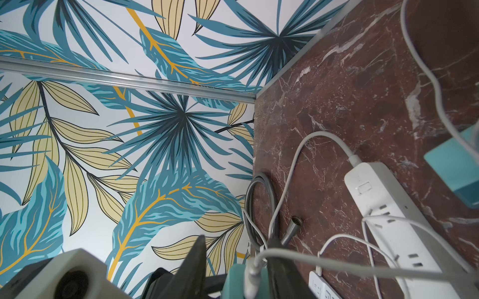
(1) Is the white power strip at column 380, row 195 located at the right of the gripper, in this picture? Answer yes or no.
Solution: Yes
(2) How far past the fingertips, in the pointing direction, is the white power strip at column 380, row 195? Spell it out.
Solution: Eight centimetres
